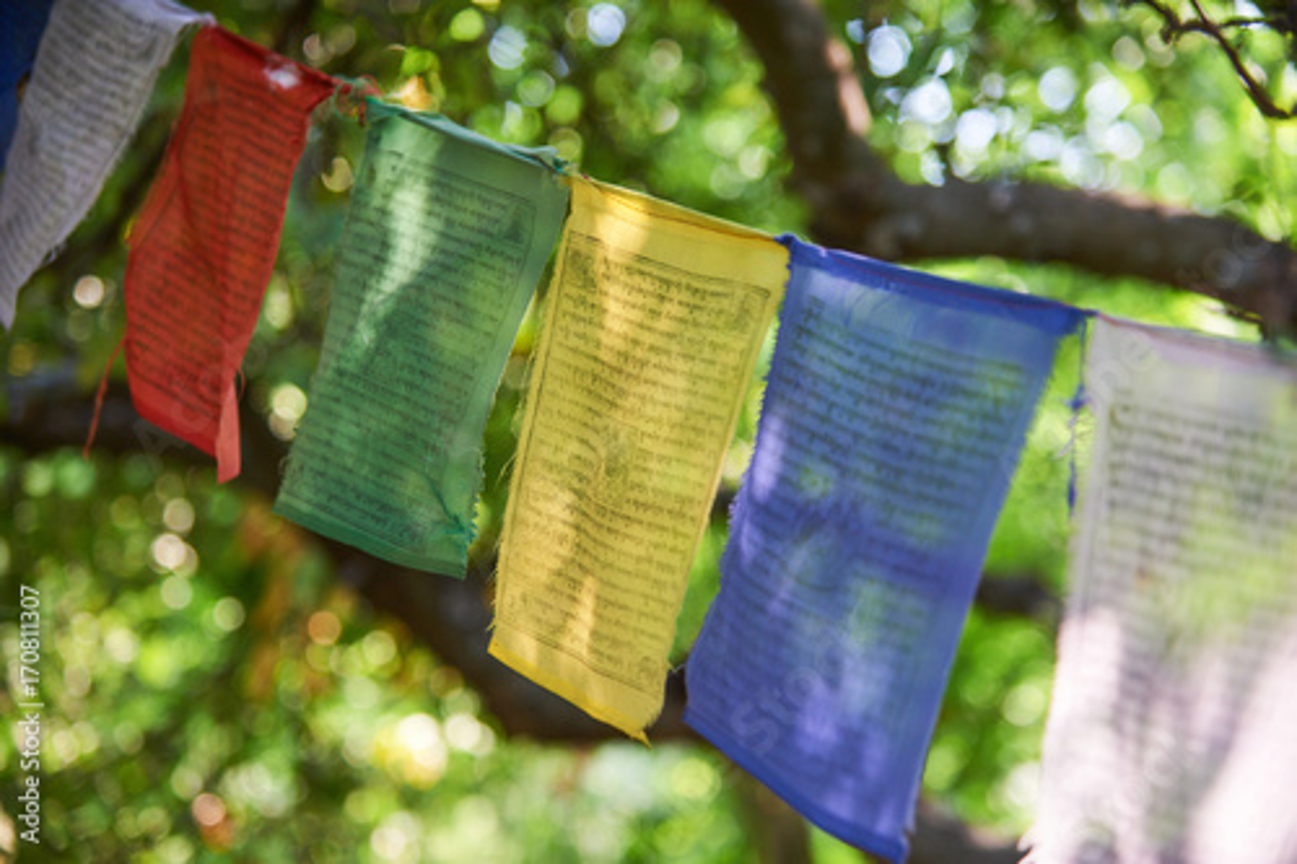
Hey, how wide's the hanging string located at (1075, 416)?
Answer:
0.3 centimeters
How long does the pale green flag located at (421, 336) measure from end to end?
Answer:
22.5 centimeters
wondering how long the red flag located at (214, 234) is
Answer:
22.8 centimeters
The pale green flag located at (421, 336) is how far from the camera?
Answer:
93.4 centimeters
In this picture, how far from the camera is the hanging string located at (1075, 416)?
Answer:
75.4 centimeters
